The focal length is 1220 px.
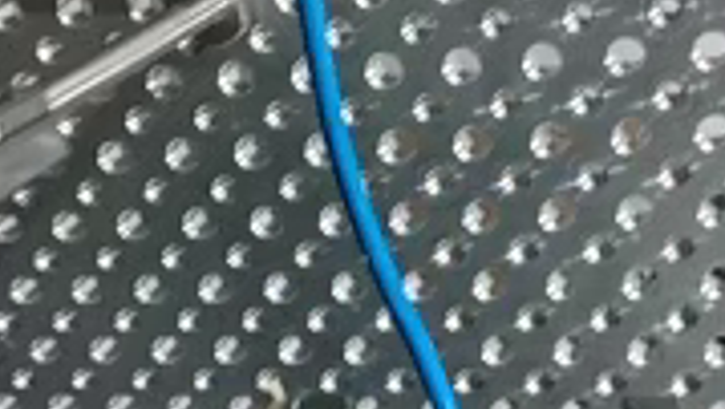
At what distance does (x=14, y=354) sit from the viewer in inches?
14.91

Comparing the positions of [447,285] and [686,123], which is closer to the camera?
[686,123]

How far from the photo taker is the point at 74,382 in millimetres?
376

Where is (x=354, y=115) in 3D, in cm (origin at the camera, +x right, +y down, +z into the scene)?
(-0.2, -2.3, 31.5)

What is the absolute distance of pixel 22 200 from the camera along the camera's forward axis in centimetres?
35.6

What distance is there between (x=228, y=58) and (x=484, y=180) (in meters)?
0.072

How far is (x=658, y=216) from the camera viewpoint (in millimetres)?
301

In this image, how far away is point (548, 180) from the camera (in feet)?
1.003

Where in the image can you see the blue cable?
[342, 159]

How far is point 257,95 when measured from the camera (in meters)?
0.320

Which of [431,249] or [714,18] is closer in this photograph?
[714,18]

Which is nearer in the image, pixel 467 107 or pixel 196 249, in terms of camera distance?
pixel 467 107

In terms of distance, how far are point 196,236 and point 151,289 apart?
2.7cm

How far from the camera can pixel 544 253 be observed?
314 mm

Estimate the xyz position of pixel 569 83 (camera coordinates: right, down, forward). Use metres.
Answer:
(0.050, -0.029, 0.294)

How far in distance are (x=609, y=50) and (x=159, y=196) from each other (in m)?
0.131

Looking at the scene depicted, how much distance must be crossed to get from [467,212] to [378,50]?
47 mm

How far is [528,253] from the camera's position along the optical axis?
0.317 meters
